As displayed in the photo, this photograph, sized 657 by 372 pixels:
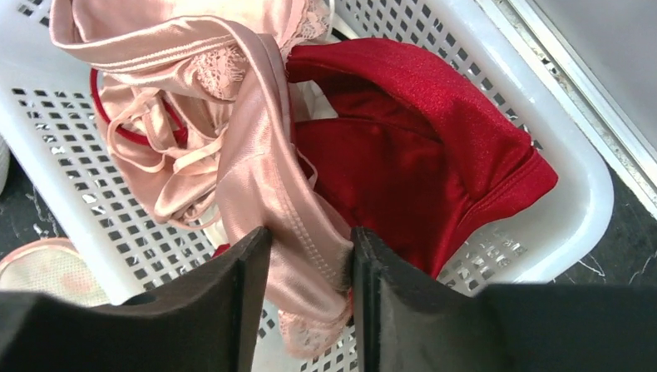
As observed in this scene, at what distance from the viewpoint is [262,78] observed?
148mm

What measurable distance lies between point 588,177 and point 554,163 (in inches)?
0.61

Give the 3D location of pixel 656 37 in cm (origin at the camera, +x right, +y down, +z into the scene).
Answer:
(20.2, -9.1, 22.1)

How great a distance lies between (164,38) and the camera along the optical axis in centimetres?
17.2

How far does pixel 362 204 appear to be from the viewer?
199mm

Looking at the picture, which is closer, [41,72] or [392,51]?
[392,51]

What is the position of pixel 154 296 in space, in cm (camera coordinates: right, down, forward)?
(-3.7, 2.4, 7.6)

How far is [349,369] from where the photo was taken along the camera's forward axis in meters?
0.225

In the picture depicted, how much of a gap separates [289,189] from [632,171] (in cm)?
26.7

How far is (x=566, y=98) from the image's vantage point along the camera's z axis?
0.269 metres

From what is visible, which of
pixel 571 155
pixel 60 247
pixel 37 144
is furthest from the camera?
pixel 60 247

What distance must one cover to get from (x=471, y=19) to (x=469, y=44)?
0.038 ft

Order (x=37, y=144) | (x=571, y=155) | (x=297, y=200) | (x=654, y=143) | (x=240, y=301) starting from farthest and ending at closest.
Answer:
(x=654, y=143) → (x=37, y=144) → (x=571, y=155) → (x=297, y=200) → (x=240, y=301)

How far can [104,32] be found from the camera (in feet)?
0.668

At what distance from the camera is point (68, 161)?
24.8cm

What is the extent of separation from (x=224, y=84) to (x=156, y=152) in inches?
5.17

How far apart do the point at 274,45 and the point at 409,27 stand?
0.096m

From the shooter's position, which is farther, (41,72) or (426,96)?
(41,72)

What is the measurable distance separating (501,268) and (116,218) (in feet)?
0.798

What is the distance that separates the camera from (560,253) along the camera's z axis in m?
0.170

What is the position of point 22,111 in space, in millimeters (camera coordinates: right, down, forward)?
(-206, -50, 242)

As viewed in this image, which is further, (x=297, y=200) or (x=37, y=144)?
(x=37, y=144)

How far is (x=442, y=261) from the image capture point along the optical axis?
176 mm
